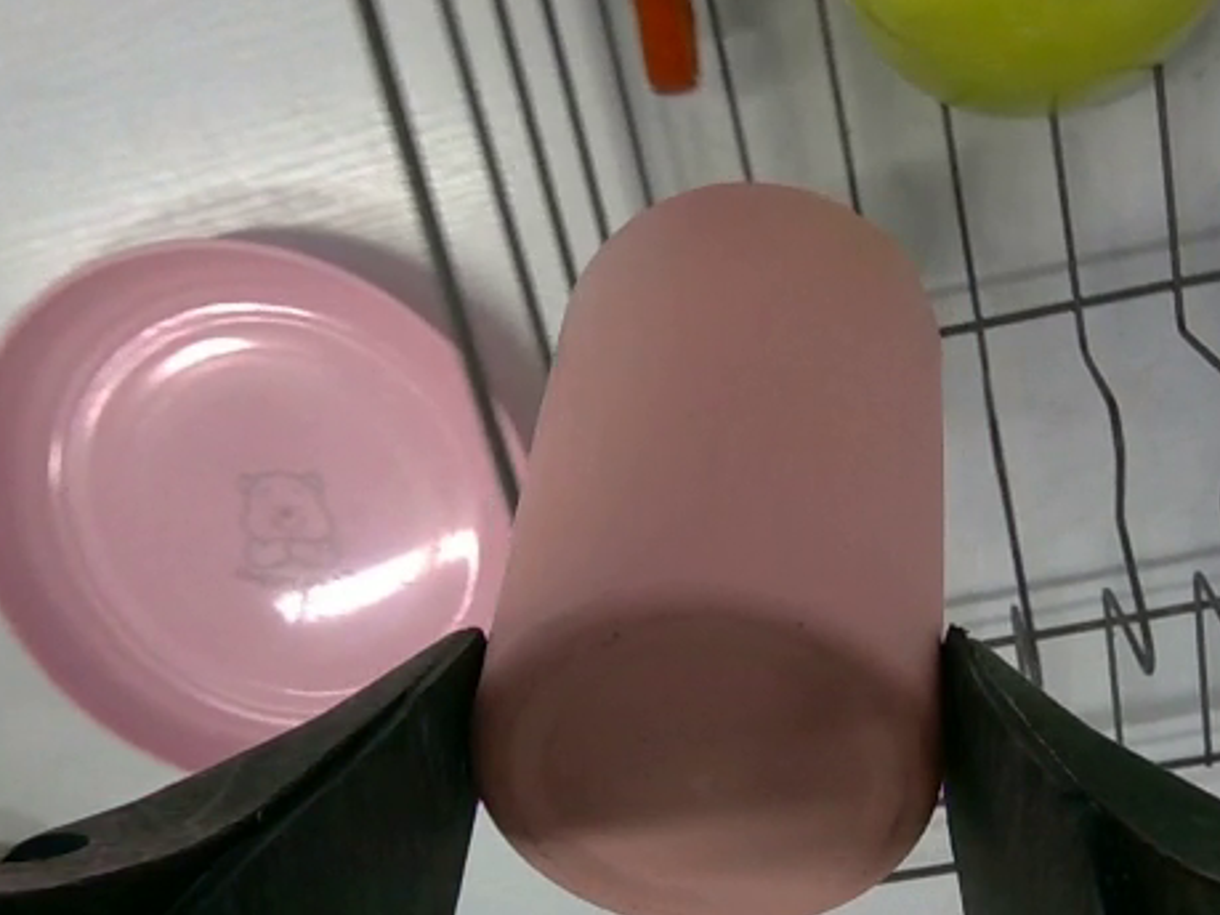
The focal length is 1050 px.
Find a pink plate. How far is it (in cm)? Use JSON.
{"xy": [235, 504], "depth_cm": 37.2}
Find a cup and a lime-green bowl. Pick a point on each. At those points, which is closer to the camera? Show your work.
Cup: at (708, 722), depth ~ 12.4 cm
Lime-green bowl: at (1021, 6), depth ~ 25.0 cm
Depths: 12.4 < 25.0
Answer: cup
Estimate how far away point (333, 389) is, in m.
0.356
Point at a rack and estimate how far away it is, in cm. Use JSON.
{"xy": [1162, 384], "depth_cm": 35.0}
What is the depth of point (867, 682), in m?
0.122
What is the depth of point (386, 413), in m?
0.359
